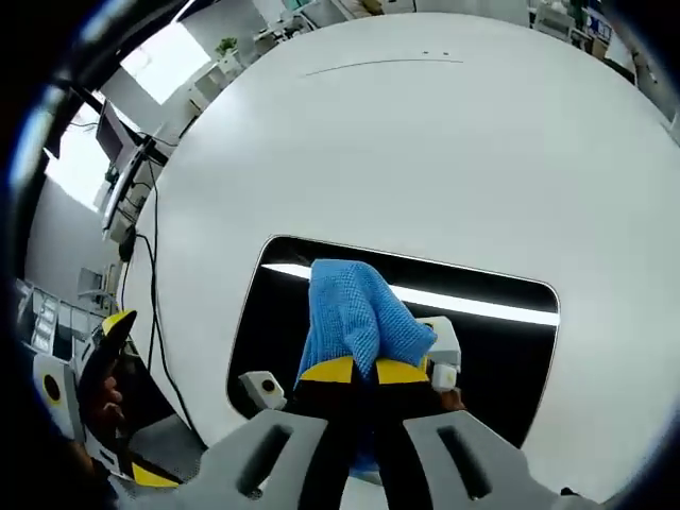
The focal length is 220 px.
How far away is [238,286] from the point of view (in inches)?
7.18

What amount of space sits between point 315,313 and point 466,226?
4.48 inches

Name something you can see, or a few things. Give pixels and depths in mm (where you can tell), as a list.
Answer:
- cloth [357,313]: 106 mm
- mirror [499,340]

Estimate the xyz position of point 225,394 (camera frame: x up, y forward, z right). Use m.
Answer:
(-0.124, 0.152, -0.115)

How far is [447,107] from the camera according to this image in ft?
0.59

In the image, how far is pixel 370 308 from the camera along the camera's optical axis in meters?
0.11

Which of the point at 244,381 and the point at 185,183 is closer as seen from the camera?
the point at 244,381

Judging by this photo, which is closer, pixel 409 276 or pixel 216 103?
pixel 409 276

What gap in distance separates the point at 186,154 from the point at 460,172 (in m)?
0.55

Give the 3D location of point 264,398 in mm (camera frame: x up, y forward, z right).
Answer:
(-107, 137, -67)

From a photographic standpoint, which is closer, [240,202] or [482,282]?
[482,282]

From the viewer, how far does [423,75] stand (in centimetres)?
21.1

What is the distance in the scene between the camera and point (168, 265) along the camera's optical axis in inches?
9.61

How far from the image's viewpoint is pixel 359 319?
105mm

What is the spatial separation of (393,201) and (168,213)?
393 millimetres

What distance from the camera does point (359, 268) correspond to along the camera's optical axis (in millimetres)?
123

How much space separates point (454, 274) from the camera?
128 millimetres

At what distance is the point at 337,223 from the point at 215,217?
0.17 m
